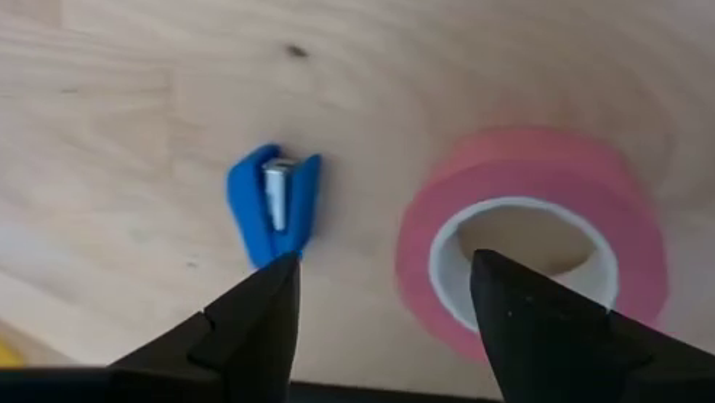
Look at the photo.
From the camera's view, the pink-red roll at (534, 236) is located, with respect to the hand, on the right.
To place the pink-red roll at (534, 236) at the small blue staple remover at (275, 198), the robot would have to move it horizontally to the left in the image.
